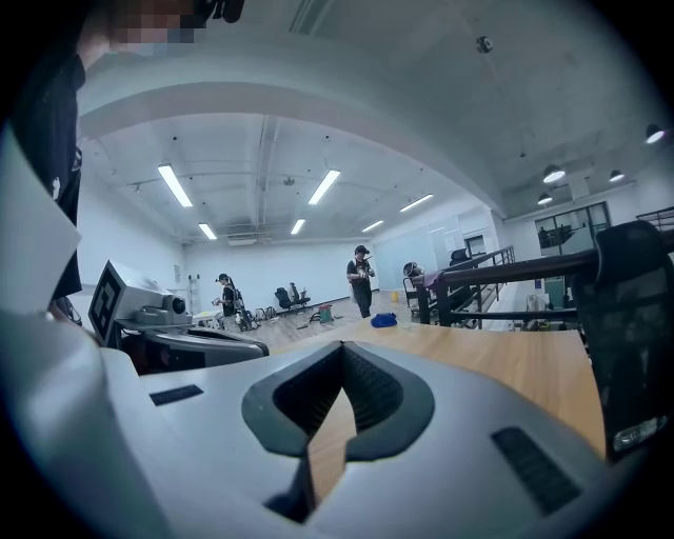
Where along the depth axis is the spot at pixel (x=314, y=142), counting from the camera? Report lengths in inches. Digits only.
103.1
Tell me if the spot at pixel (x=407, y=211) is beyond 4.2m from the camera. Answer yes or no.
yes
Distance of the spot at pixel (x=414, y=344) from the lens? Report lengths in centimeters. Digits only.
62.8
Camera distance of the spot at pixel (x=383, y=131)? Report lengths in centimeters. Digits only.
103.8
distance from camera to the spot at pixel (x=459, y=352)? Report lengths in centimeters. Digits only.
46.6
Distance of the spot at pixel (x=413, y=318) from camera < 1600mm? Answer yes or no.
no
